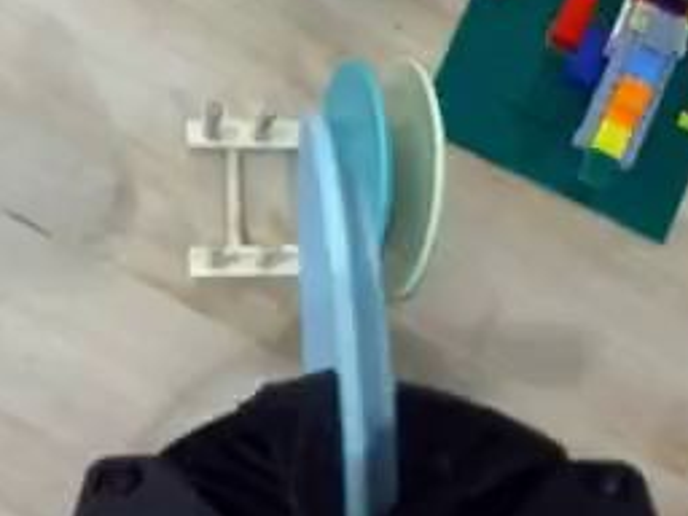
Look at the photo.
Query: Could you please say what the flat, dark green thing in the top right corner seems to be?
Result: It looks like a baseplate for toy building blocks.
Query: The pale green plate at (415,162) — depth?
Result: 18.1 inches
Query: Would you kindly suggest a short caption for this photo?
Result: Gripper placing a plate in a rack
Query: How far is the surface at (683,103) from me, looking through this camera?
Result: 22.5 inches
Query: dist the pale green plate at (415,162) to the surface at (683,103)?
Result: 8.0 inches
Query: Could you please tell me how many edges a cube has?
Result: A cube has twelve edges.
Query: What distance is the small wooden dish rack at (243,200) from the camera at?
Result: 21.0 inches
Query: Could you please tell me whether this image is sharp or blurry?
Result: Rather blurry
